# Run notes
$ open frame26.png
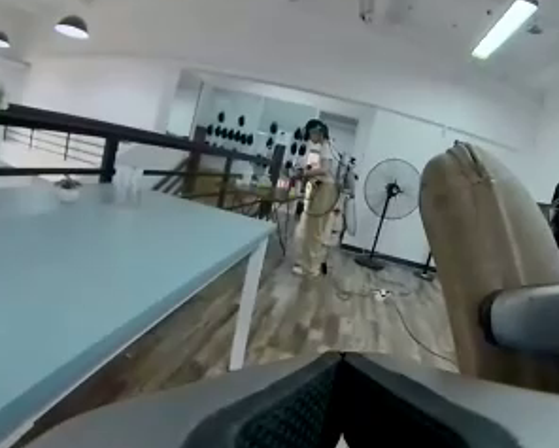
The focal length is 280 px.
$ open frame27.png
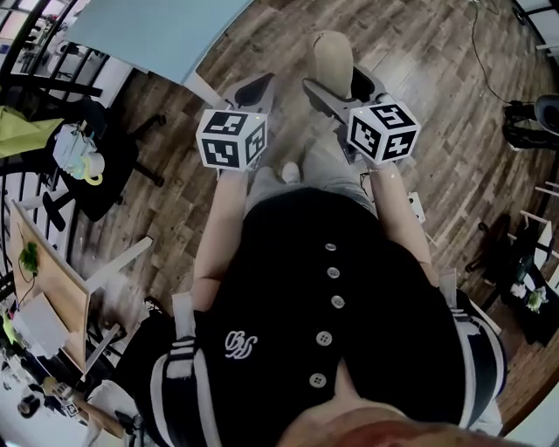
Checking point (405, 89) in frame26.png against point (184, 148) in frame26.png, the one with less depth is point (184, 148) in frame26.png.
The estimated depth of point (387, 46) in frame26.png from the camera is 3.40 metres.
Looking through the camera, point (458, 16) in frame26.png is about 2.54 metres away.
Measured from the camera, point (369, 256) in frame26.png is 3.80 metres away.
